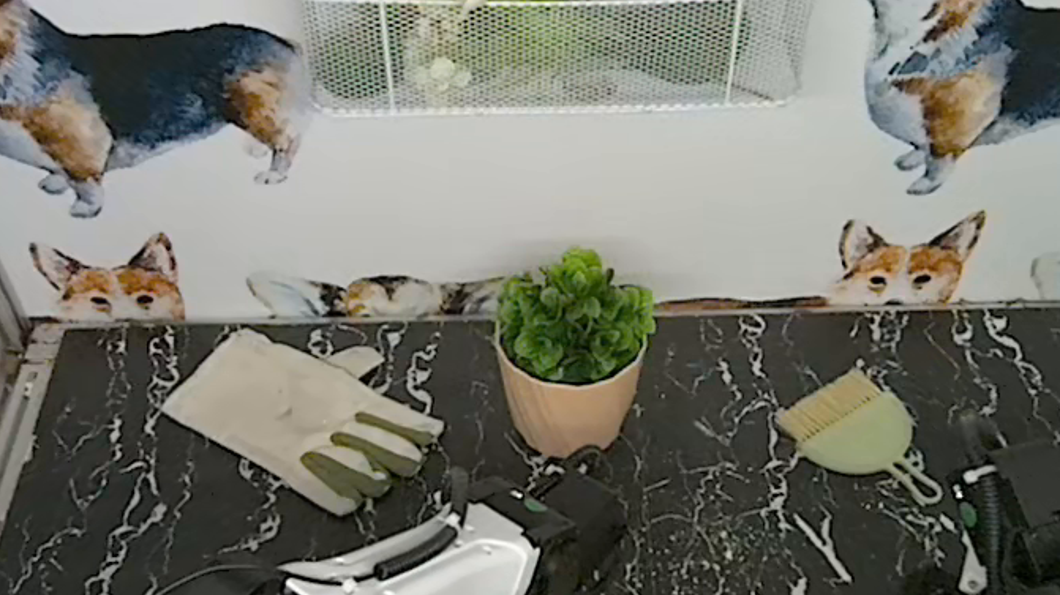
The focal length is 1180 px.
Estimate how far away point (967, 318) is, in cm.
124.9
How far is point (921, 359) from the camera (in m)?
1.22
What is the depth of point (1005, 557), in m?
0.66
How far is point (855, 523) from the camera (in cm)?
108.0
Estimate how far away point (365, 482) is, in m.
1.10
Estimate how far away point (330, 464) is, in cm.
111.4
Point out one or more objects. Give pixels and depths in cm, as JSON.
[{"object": "small brush with dustpan", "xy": [853, 425], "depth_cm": 114.2}, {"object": "work glove", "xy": [329, 428], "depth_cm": 114.2}, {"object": "potted green plant", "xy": [571, 336], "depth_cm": 103.4}]
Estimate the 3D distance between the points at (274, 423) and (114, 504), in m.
0.17
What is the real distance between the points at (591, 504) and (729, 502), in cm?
31.0
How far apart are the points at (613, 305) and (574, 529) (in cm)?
35.1
